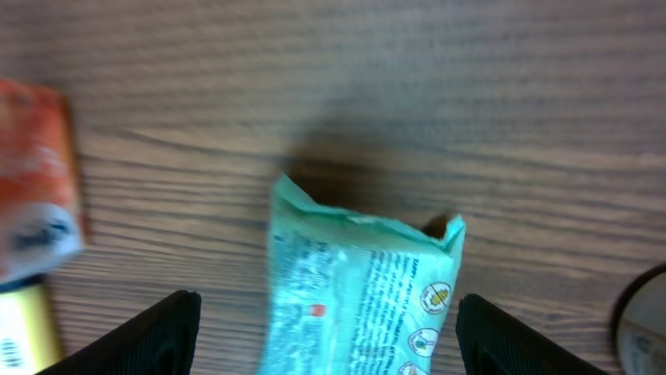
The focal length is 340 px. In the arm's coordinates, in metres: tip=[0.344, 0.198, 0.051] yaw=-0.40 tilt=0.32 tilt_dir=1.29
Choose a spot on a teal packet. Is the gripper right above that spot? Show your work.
Teal packet: at (364, 274)
Where the gripper would land: (332, 281)
Offset right in the image ≈ 0.011 m
Offset up in the image ≈ 0.002 m
Image right, in the arm's axes = (cos(yaw), sin(yaw)) = (cos(-0.40), sin(-0.40)) = (0.921, -0.389)
Image up, in the arm's axes = (-sin(yaw), cos(yaw)) = (0.389, 0.921)
Move = offset right × image right + offset up × image up = 0.011 × (0.921, -0.389) + 0.002 × (0.389, 0.921) = (0.011, -0.002) m
New position = tip + move = (0.344, 0.198) + (0.011, -0.002) = (0.355, 0.196) m
Length of the move = √(0.011² + (-0.002)²) = 0.011 m
Lined up (within 0.02 m)? 0.011 < 0.02, so yes
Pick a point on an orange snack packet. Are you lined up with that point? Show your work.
Orange snack packet: at (40, 202)
Where the gripper would land: (332, 281)
Offset right in the image ≈ -0.123 m
Offset up in the image ≈ 0.022 m
Image right, in the arm's axes = (cos(yaw), sin(yaw)) = (cos(-0.40), sin(-0.40)) = (0.921, -0.389)
Image up, in the arm's axes = (-sin(yaw), cos(yaw)) = (0.389, 0.921)
Move = offset right × image right + offset up × image up = -0.123 × (0.921, -0.389) + 0.022 × (0.389, 0.921) = (-0.105, 0.068) m
New position = tip + move = (0.344, 0.198) + (-0.105, 0.068) = (0.239, 0.266) m
Length of the move = √((-0.105)² + 0.068²) = 0.125 m
Lined up (within 0.02 m)? 0.125 ≥ 0.02, so no
